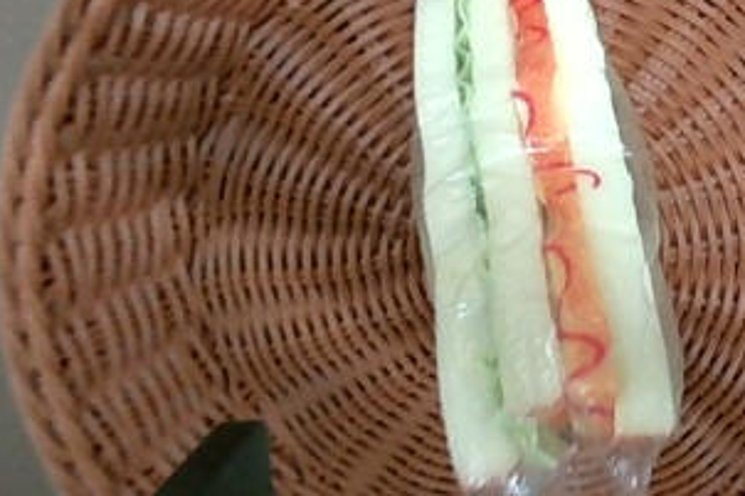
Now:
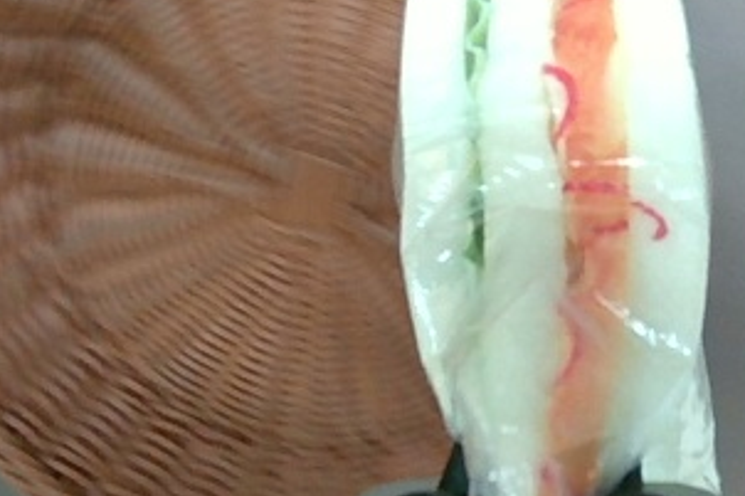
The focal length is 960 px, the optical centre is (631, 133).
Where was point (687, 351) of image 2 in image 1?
moved
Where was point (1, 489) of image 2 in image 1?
out of view
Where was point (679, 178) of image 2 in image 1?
moved
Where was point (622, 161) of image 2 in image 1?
moved
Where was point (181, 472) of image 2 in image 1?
out of view
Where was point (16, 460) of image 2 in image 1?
out of view
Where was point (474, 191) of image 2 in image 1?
moved
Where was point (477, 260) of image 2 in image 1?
moved
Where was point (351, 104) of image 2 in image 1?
hidden
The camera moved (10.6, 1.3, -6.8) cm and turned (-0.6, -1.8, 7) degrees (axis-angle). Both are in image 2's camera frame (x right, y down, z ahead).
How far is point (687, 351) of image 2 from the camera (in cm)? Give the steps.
Same point in image 1: it moved, so can't triangulate
Estimated depth ~ 13.4 cm
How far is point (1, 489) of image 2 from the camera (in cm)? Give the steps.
Same point in image 1: out of view, so can't triangulate
Estimated depth ~ 40.3 cm
